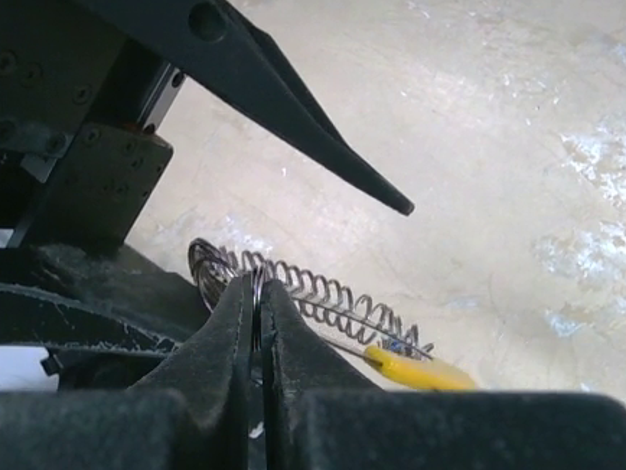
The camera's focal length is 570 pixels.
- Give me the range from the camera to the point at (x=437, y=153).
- 48.3 centimetres
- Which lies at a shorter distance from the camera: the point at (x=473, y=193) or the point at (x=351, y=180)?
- the point at (x=351, y=180)
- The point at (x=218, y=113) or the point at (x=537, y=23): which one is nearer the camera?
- the point at (x=537, y=23)
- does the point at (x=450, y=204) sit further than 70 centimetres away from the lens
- no
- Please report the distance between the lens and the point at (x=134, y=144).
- 17.4 centimetres
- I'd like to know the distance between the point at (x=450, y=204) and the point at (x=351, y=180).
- 33.1 centimetres
